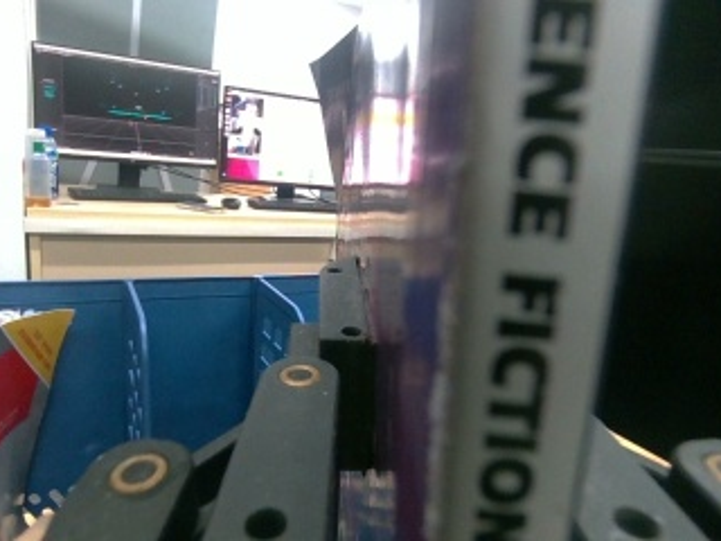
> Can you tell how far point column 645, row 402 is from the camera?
Approx. 4.8 feet.
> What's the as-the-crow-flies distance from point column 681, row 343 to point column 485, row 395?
Approx. 5.1 feet.
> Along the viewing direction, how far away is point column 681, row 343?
Approx. 4.4 feet.
